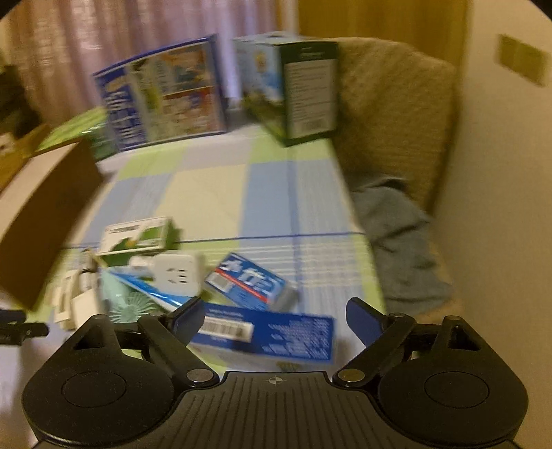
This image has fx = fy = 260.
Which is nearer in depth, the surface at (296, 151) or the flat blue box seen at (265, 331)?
the flat blue box seen at (265, 331)
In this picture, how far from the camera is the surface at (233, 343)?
186 millimeters
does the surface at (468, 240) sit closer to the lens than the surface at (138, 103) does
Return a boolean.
false
